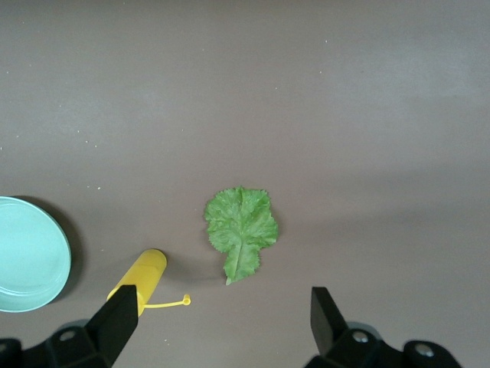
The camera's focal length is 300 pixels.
(1) If a push sent the yellow squeeze bottle @ [145, 272] sliding toward the leaf, which direction would it head from the camera's viewpoint, right or left? Return JSON.
Solution: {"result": "right"}
(2) Would a robot be mistaken if it reported that the leaf appears right of the yellow squeeze bottle @ [145, 272] in the camera image? Return JSON.
Solution: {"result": "no"}
